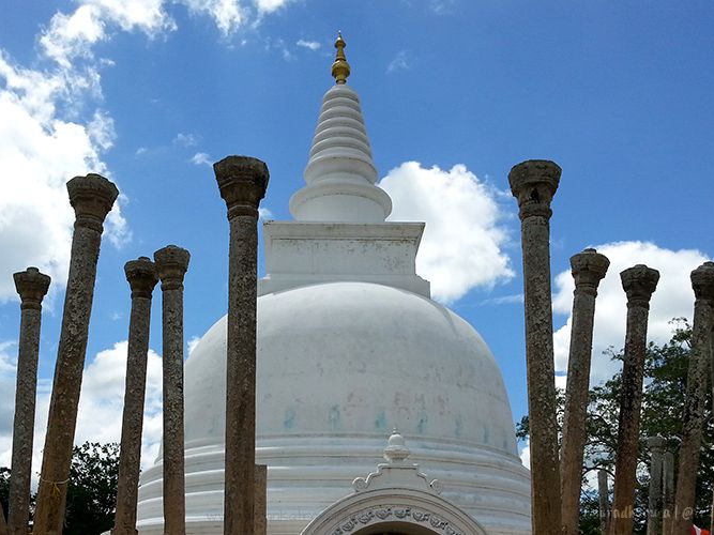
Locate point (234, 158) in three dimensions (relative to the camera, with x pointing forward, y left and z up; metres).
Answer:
(13.16, 1.61, 1.43)

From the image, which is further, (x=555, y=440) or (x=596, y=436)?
(x=596, y=436)

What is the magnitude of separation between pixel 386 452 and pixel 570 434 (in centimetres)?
475

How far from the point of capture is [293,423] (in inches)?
868

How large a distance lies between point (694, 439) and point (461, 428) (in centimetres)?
858

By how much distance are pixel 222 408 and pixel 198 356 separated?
2.20 metres

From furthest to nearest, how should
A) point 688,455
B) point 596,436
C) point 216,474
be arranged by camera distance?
point 596,436
point 216,474
point 688,455

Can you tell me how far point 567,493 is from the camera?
14611 mm

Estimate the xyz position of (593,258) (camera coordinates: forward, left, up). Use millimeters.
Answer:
(16111, -3765, 145)

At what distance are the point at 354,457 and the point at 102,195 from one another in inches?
397

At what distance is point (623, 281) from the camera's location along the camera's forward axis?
15094 millimetres

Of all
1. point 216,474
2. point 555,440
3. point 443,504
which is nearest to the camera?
point 555,440

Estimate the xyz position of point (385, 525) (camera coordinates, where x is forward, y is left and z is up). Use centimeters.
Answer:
(1812, -52, -466)

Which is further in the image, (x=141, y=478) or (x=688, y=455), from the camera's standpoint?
(x=141, y=478)

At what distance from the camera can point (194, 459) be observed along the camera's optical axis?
868 inches

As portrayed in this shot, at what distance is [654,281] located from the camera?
15.0 metres

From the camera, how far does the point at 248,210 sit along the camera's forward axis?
1302 centimetres

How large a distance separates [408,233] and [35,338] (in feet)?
43.3

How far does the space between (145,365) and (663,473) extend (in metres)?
14.2

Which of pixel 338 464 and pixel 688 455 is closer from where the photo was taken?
pixel 688 455

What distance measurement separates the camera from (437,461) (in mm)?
21659

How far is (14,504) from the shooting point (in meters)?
13.2

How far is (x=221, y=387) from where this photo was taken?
2308 centimetres
